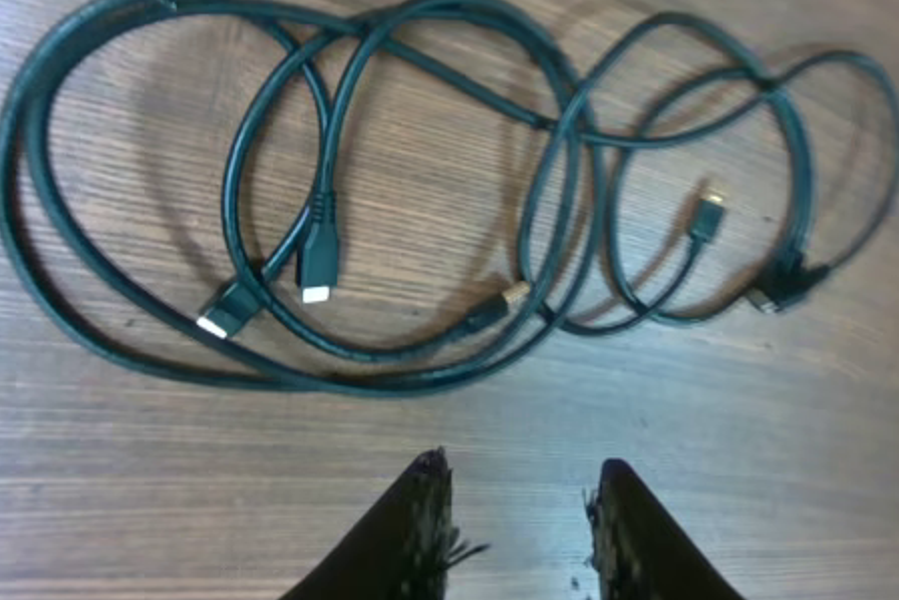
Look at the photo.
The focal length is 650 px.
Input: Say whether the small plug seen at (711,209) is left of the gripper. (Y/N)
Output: N.
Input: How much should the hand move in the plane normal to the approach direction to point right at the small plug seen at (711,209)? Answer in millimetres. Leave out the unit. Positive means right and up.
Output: [93, -52]
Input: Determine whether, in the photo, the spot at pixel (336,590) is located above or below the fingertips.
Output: Below.
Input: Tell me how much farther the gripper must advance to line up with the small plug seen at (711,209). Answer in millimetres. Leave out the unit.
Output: 241
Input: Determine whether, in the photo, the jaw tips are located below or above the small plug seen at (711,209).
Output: Below.
